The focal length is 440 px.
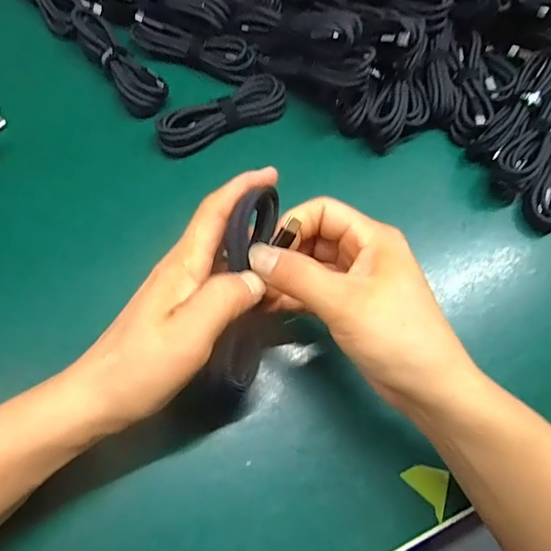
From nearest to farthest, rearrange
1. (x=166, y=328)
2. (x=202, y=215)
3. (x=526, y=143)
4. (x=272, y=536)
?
(x=166, y=328)
(x=202, y=215)
(x=272, y=536)
(x=526, y=143)

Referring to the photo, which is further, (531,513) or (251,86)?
(251,86)

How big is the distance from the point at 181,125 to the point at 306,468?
10.43 inches

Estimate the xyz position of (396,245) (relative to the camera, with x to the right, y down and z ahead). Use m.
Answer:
(0.060, -0.015, 0.221)

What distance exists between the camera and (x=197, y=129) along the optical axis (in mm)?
353

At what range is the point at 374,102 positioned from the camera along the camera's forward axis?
14.48 inches

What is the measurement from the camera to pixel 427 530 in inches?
10.32

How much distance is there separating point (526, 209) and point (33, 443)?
36.4 cm

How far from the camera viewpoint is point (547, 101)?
361 mm

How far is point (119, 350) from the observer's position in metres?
0.20

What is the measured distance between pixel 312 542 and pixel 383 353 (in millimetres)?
135

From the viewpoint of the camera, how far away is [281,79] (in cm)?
37.5

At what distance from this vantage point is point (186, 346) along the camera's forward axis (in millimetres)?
192

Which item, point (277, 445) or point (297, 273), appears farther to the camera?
point (277, 445)

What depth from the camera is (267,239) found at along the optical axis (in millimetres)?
237

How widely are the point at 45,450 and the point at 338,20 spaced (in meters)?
0.34

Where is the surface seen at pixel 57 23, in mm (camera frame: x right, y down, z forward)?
(-193, -223, 391)

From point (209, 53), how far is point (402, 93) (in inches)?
6.60

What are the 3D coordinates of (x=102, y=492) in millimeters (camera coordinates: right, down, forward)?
(-101, 127, 259)

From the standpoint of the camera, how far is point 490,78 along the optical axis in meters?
0.40

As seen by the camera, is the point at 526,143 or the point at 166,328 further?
the point at 526,143

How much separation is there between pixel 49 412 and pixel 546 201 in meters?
0.37

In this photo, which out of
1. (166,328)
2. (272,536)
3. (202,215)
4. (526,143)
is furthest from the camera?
(526,143)
